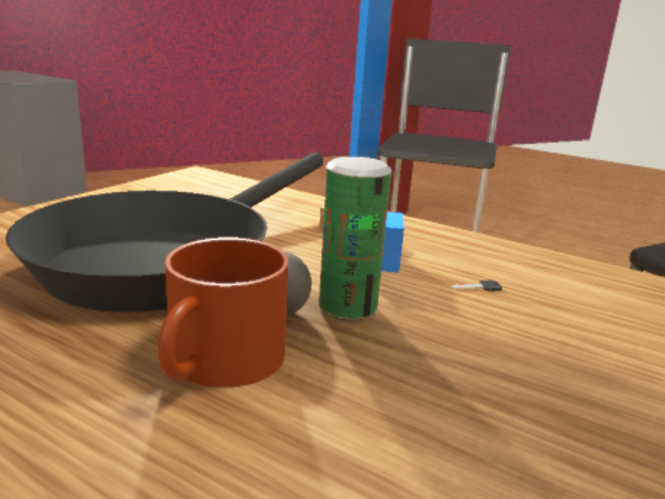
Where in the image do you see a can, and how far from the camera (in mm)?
[354,236], 467 mm

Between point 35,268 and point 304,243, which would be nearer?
point 35,268

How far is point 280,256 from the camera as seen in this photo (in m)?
0.429

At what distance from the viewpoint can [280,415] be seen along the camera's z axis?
0.376m

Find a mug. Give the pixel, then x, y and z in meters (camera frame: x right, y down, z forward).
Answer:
[224,316], at (-0.071, 0.044, 0.379)

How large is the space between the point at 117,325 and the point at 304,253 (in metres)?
0.228

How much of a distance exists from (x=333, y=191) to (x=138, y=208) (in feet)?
0.977

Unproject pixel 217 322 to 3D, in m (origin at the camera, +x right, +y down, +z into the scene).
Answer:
(-0.076, 0.048, 0.380)

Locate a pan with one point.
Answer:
[134,239]

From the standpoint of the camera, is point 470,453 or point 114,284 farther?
point 114,284

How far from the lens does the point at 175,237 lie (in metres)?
0.645

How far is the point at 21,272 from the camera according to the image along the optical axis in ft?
1.795

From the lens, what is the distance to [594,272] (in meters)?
0.637

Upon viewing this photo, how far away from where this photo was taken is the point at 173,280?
0.384 meters

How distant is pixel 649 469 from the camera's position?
35.3 cm

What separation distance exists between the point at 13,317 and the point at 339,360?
269mm

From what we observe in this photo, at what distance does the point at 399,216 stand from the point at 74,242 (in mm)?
346

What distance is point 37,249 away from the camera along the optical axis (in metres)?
0.553

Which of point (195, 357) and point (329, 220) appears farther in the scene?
point (329, 220)

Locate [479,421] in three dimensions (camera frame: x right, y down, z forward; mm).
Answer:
(97, 114, 384)
